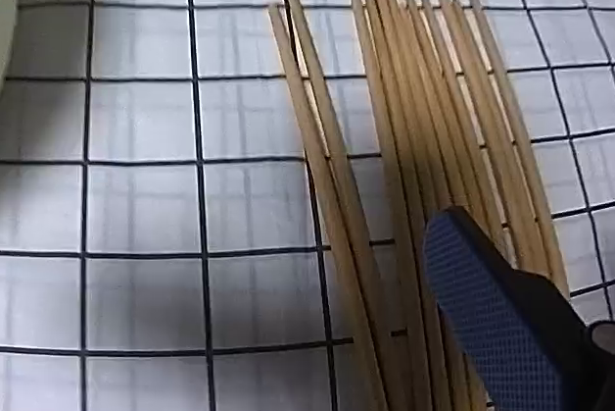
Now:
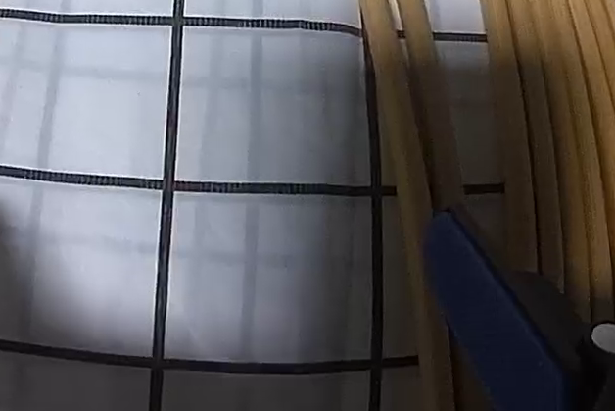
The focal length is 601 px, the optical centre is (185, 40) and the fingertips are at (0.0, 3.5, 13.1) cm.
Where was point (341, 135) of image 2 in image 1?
[297, 219]
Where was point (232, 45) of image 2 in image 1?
[232, 174]
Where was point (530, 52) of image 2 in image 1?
[407, 160]
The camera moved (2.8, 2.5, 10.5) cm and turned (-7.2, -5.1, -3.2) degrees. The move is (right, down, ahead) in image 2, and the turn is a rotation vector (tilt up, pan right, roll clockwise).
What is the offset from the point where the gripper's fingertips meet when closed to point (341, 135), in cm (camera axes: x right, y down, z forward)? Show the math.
Match in image 1: (297, 219)
Lens distortion: too large to triangulate
Depth by eye: about 13.3 cm
Right of the camera = (x - centre x) * depth / focal length = (341 - 185) * 13.3 / 601 = 3.5 cm
Down from the camera = (y - centre y) * depth / focal length = (135 - 40) * 13.3 / 601 = 2.1 cm
Offset = (right, down, depth) - fingertips = (3.5, 2.1, 13.3) - (0.0, 3.5, 13.1) = (3.5, -1.4, 0.2) cm
Is that point where the fingertips would close? maybe
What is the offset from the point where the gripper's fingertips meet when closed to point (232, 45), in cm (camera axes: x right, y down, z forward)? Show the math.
Match in image 1: (232, 174)
Lens distortion: too large to triangulate
Depth by eye: about 14.2 cm
Right of the camera = (x - centre x) * depth / focal length = (232 - 185) * 14.2 / 601 = 1.1 cm
Down from the camera = (y - centre y) * depth / focal length = (45 - 40) * 14.2 / 601 = 0.1 cm
Offset = (right, down, depth) - fingertips = (1.1, 0.1, 14.2) - (0.0, 3.5, 13.1) = (1.1, -3.4, 1.1) cm
Is that point where the fingertips would close? no
